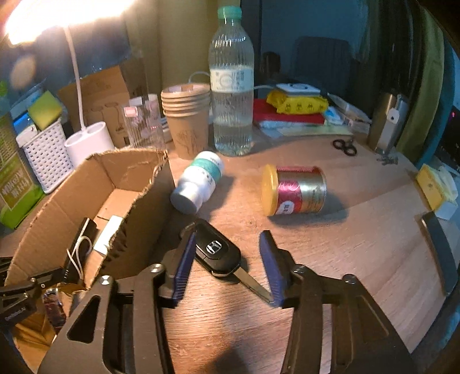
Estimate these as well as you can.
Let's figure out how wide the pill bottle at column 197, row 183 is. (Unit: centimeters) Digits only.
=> 3.9
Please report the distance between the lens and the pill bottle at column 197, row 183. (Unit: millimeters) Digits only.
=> 186
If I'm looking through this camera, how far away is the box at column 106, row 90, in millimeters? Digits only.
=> 219
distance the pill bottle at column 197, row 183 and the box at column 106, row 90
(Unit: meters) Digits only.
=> 0.245
